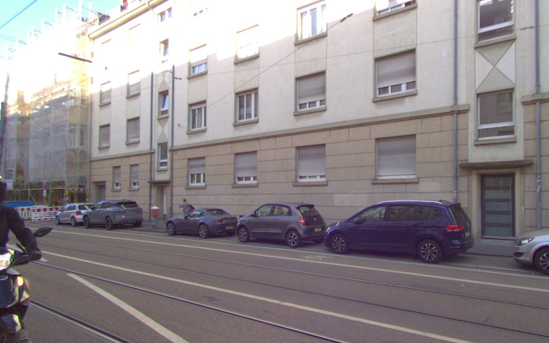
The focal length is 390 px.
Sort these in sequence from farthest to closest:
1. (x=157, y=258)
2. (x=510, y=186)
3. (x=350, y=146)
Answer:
1. (x=350, y=146)
2. (x=510, y=186)
3. (x=157, y=258)

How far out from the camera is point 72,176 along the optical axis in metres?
34.2

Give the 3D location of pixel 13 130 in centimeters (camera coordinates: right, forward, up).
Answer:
(-2498, 3878, 380)

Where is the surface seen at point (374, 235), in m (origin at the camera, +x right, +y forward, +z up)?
(2.89, 10.98, -1.80)

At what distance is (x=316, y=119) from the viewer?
1759 cm

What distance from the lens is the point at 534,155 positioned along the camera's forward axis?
11.9m

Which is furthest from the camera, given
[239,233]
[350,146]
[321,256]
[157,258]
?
[350,146]

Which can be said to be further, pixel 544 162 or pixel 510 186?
pixel 510 186

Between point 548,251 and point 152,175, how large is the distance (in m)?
22.8

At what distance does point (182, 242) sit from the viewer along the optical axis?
15.2 metres

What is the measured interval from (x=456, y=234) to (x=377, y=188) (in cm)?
574

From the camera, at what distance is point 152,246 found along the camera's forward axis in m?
13.3

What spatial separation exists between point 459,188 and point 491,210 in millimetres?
1308

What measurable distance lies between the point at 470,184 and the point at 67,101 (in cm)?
2946

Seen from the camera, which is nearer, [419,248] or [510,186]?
[419,248]

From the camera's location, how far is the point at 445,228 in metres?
9.79

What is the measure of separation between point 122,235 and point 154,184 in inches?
280

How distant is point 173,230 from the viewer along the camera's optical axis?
17799 mm

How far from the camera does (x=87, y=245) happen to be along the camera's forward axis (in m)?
13.8

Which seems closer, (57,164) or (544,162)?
(544,162)

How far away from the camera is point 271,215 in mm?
14069

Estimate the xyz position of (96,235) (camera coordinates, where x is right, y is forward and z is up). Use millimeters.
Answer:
(-8361, 18614, -2960)

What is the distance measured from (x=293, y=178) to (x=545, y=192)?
10.00 m
